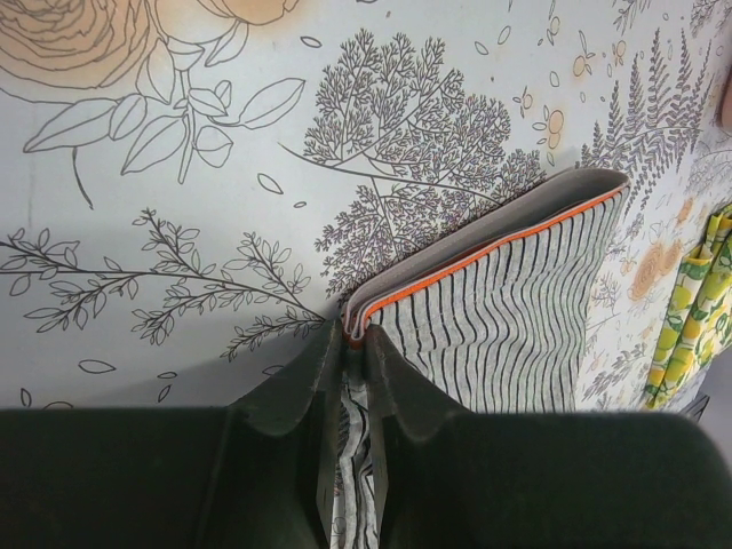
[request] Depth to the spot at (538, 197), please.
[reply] 18.9 cm
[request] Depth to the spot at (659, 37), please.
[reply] 21.7 cm
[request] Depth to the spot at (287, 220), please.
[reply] 12.6 cm
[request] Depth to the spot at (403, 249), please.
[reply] 15.9 cm
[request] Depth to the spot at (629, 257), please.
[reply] 29.3 cm
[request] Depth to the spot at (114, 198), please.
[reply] 9.8 cm
